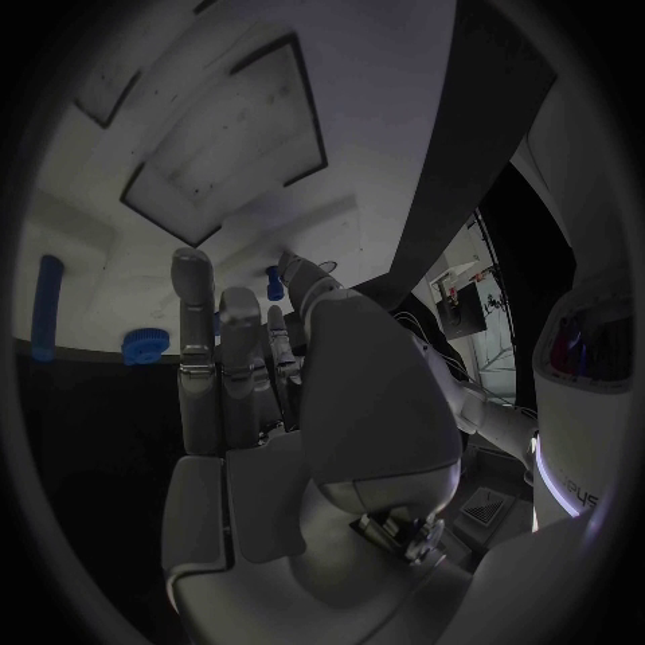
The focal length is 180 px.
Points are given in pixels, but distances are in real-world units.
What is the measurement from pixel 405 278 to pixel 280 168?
32.2 centimetres

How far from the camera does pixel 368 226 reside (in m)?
0.134

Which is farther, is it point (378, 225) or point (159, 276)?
point (378, 225)

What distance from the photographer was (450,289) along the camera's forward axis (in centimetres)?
138.7

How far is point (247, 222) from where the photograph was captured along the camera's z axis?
9.3 cm

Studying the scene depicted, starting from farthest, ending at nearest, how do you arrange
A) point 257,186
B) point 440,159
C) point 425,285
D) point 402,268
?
point 425,285, point 402,268, point 440,159, point 257,186

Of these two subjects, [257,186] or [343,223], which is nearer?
[257,186]

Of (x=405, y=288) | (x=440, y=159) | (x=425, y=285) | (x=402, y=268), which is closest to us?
(x=440, y=159)

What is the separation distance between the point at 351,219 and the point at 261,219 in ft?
0.203

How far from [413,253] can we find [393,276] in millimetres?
63

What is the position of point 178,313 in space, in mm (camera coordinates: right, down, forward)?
(-139, -7, 150)

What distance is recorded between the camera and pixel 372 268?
21.9cm

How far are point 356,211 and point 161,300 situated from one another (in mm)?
166

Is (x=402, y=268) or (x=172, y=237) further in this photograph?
(x=402, y=268)

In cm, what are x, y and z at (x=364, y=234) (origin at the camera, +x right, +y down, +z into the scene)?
(4.1, -5.9, 14.3)

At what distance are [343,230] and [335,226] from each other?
10mm

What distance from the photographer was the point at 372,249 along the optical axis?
172 mm

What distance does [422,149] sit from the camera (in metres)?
0.074

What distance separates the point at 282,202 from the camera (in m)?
0.089

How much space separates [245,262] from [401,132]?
0.118 meters

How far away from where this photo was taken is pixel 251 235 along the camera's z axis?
104 mm

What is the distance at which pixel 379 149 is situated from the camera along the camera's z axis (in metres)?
0.072

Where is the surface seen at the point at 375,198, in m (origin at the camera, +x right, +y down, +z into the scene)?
(0.039, -0.066, 0.105)
